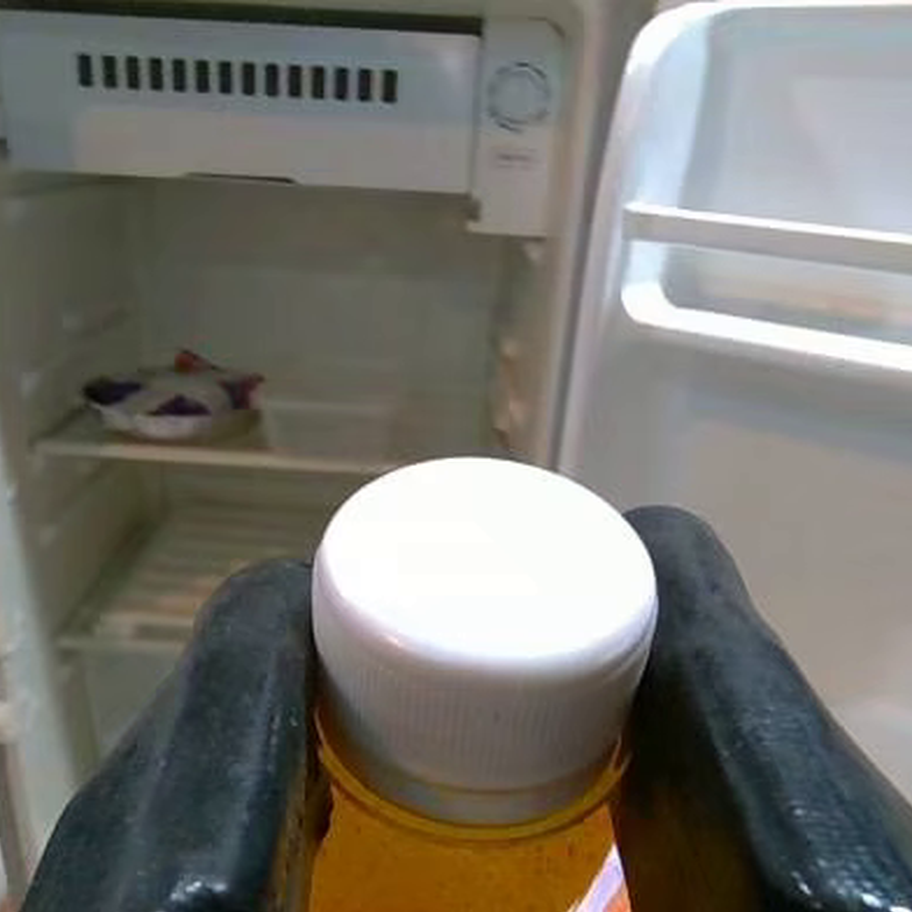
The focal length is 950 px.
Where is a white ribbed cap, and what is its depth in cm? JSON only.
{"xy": [482, 592], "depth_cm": 7.4}
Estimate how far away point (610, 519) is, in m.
0.082
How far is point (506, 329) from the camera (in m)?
0.843
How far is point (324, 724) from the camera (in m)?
0.080
